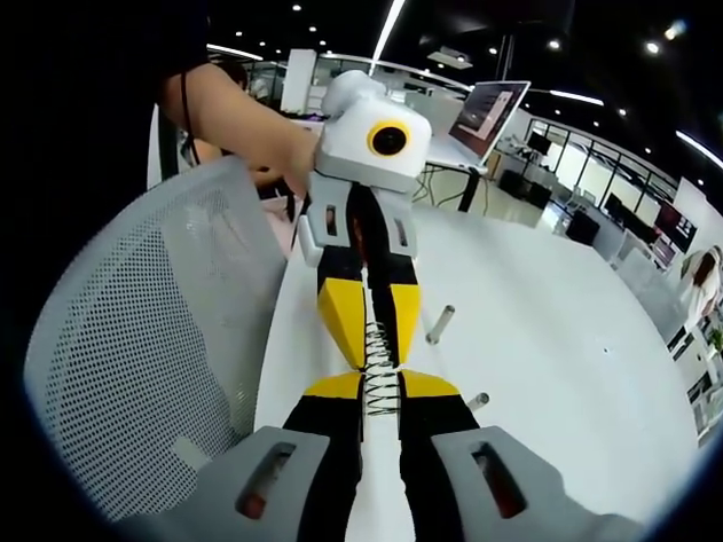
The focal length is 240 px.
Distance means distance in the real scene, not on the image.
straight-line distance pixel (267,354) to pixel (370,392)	16.1 centimetres
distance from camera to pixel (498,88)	41.7 centimetres
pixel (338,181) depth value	16.6 centimetres
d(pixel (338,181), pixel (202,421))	22.6 centimetres
